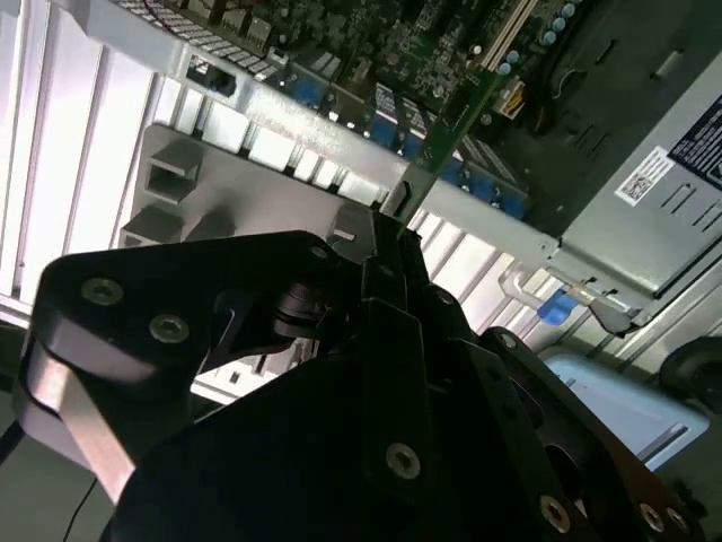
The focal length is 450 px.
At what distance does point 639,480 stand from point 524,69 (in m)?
0.295

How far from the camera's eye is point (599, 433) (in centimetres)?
9.6

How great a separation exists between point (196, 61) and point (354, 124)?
0.081 m

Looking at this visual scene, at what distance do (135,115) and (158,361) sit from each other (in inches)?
13.93

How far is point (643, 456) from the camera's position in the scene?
0.530 metres

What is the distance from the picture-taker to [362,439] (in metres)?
0.064

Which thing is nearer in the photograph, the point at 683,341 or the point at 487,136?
the point at 487,136

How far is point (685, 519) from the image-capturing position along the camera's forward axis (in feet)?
0.270

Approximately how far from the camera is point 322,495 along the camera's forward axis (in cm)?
6.1

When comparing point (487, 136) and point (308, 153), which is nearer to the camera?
point (487, 136)

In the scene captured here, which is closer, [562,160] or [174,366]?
[174,366]

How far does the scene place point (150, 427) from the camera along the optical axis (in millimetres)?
66

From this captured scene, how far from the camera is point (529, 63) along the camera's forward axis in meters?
0.309

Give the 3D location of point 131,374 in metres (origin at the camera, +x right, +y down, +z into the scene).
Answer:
(-0.034, 0.016, 0.066)

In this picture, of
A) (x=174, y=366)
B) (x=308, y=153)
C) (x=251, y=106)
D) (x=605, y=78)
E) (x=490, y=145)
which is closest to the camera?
(x=174, y=366)

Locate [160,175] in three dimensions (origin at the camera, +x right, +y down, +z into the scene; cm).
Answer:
(-15.5, -7.2, 34.6)

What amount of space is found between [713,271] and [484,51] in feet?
0.998

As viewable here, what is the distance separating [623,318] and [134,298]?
0.248m

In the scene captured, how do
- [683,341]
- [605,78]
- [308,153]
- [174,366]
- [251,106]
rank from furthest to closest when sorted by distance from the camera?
[683,341], [308,153], [605,78], [251,106], [174,366]

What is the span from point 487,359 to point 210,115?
0.328m

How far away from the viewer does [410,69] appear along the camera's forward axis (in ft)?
1.036

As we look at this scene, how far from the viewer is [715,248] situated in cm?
21.3

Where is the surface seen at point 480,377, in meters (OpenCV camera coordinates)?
(0.024, 0.022, 0.088)
